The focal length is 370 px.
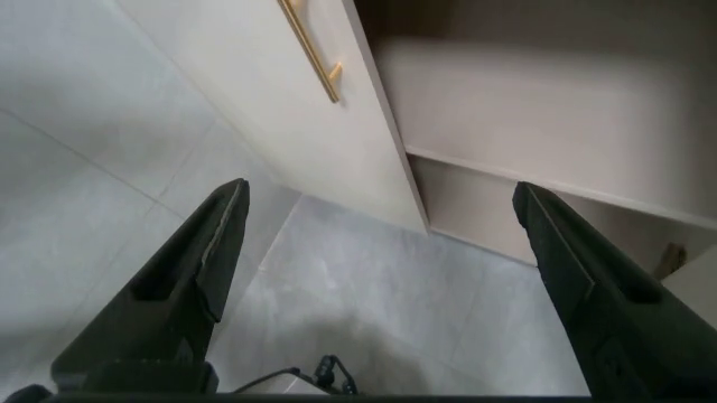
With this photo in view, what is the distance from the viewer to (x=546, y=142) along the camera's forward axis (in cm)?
48.7

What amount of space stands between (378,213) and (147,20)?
0.532 metres

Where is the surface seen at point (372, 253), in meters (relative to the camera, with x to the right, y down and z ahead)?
(0.041, 0.133, 0.924)

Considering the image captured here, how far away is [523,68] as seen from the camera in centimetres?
55.4

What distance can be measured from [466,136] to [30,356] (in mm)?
802

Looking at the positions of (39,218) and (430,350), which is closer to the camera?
(39,218)

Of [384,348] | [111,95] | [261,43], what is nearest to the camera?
[261,43]

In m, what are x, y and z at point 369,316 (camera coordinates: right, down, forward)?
(0.030, 0.271, 0.858)

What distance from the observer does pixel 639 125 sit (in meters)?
0.458

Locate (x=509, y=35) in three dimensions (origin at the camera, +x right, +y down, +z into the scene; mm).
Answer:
(248, -269, 592)

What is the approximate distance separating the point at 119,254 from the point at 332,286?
1.527 feet

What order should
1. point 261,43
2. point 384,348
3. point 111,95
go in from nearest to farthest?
point 261,43
point 111,95
point 384,348

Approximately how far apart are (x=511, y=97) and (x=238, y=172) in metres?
0.591

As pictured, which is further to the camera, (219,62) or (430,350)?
(430,350)

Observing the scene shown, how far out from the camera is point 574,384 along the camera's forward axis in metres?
0.669

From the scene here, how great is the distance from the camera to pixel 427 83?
59.6cm

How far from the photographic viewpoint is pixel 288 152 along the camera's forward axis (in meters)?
0.731

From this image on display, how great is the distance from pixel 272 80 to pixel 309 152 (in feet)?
0.651

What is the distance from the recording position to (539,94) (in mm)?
525

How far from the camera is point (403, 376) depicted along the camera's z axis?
777mm

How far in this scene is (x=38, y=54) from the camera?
502mm

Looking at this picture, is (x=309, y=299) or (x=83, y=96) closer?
(x=83, y=96)

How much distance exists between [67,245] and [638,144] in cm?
85.5
